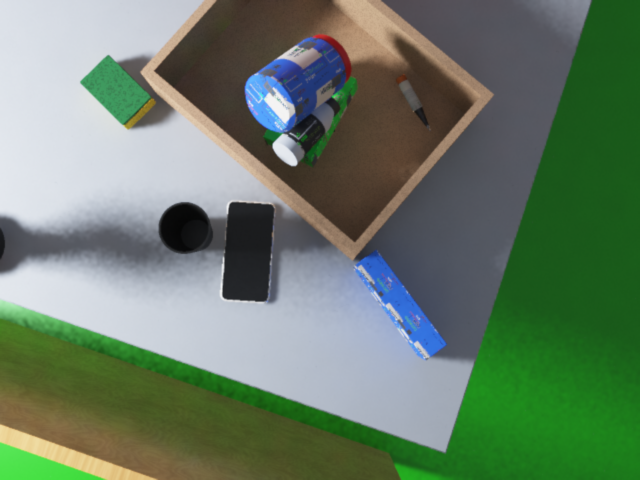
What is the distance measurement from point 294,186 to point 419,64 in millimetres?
263

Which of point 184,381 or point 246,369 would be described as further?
point 184,381

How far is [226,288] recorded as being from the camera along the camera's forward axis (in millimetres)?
1236

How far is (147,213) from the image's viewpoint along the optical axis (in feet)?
4.114

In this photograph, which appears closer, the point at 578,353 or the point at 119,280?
the point at 119,280

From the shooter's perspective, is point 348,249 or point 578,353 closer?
point 348,249

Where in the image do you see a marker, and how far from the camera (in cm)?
(412, 98), 124.8 cm

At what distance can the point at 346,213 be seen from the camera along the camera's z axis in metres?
1.250

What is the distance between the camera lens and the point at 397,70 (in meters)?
1.269

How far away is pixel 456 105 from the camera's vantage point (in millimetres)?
1258

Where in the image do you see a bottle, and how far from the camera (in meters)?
[306,133], 1.133 meters

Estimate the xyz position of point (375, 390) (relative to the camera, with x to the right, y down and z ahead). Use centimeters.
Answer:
(8.4, 22.8, 123.1)

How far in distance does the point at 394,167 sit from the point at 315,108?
0.201 meters

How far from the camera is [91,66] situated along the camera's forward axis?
1.273m

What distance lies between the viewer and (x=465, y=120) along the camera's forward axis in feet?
3.750

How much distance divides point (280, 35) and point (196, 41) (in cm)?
14.0

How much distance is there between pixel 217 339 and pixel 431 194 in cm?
39.6

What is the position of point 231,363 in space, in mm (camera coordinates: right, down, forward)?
(-134, 187, 1235)

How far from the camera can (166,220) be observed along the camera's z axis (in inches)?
45.76
